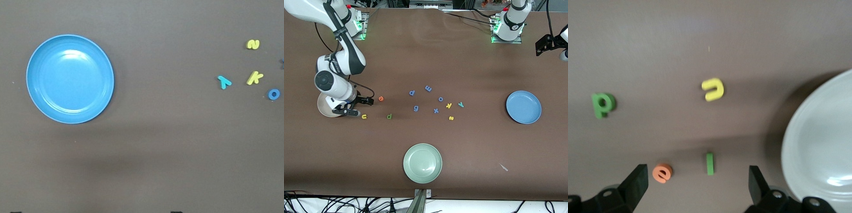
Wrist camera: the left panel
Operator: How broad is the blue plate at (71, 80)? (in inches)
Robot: roughly 7.7 in
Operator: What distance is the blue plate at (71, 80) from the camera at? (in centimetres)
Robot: roughly 57.0 cm
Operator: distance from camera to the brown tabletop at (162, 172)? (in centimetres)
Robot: roughly 62.6 cm
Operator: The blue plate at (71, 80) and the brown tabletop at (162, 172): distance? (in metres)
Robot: roughly 0.318 m
